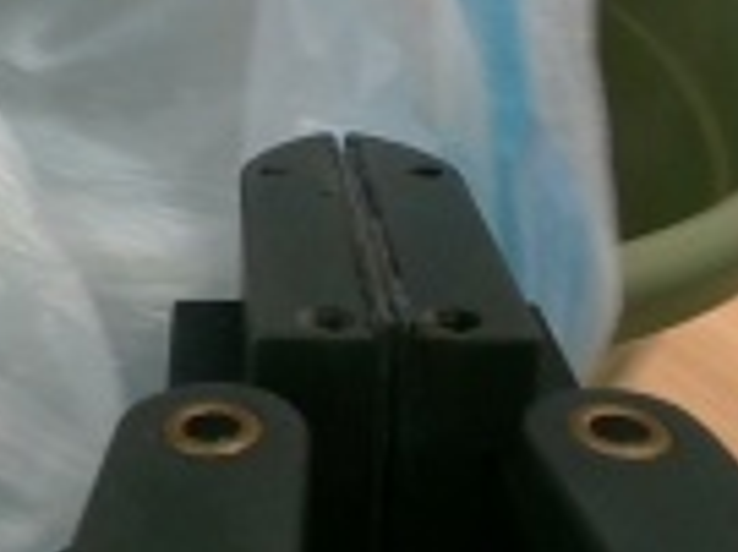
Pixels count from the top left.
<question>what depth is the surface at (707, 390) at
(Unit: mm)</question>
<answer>The camera sees the surface at (707, 390) at a depth of 443 mm.</answer>
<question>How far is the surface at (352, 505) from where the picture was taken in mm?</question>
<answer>The depth of the surface at (352, 505) is 82 mm.</answer>
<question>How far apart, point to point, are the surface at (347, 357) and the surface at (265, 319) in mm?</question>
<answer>The distance separating the surface at (347, 357) and the surface at (265, 319) is roughly 6 mm.</answer>
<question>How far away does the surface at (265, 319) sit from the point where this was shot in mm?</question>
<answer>The surface at (265, 319) has a depth from the camera of 82 mm.</answer>
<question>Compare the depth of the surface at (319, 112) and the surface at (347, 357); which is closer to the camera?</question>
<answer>Looking at the surface at (319, 112) and the surface at (347, 357), what sits nearer the lens is the surface at (347, 357).</answer>
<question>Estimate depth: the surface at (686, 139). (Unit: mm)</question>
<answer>The distance from the camera to the surface at (686, 139) is 252 mm.</answer>
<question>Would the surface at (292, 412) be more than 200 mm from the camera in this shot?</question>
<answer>no</answer>
